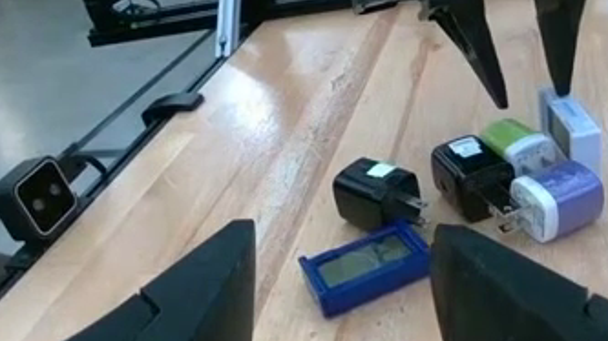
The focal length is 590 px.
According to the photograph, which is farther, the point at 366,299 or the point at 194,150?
the point at 194,150

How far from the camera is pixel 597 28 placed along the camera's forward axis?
0.50m

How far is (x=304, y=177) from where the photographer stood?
1.348ft

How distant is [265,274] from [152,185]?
161mm

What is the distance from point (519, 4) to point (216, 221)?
0.39 meters

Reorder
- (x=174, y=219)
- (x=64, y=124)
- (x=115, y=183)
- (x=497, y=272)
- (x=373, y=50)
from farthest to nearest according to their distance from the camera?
(x=64, y=124)
(x=373, y=50)
(x=115, y=183)
(x=174, y=219)
(x=497, y=272)

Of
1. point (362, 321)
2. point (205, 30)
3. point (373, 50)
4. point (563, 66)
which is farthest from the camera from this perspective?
point (205, 30)

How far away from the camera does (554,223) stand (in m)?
0.30

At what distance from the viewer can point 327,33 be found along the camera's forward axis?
650mm

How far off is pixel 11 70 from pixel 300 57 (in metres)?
3.52

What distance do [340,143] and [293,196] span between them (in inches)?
2.69

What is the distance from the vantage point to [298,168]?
42.1 centimetres

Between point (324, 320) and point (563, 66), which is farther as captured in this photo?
point (563, 66)

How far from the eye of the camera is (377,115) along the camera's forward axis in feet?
1.52

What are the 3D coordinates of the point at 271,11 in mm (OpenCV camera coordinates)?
(-42, -201, 737)

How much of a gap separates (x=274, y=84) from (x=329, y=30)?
133mm

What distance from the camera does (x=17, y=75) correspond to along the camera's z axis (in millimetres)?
3489

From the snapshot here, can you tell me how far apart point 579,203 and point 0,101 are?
134.56 inches

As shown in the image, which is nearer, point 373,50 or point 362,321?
point 362,321

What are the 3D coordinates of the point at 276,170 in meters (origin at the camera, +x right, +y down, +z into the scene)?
(-0.021, 0.000, 0.429)

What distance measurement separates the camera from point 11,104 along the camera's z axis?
3072mm

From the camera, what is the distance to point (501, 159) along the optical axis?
12.80 inches

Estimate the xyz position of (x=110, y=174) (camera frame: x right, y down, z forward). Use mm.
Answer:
(-161, 3, 486)
